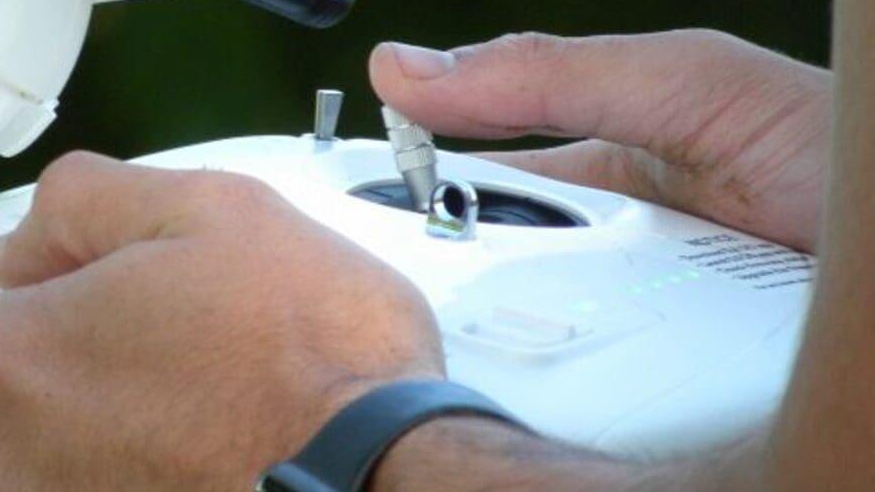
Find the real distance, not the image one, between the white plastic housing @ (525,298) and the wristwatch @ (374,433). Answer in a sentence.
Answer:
From the white plastic housing @ (525,298) to the wristwatch @ (374,433) it is 0.055 m.
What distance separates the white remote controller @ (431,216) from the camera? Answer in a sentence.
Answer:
The camera sees the white remote controller @ (431,216) at a depth of 0.621 m.
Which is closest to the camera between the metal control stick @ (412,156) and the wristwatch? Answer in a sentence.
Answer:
The metal control stick @ (412,156) and the wristwatch differ in depth, and the closer of them is the wristwatch.
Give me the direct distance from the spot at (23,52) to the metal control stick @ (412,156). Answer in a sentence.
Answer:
The metal control stick @ (412,156) lies at a distance from the spot at (23,52) of about 0.079 m.
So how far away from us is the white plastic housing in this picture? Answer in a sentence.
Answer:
The distance from the camera to the white plastic housing comes out to 0.586 m.
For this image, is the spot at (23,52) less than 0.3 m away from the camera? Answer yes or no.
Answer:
no
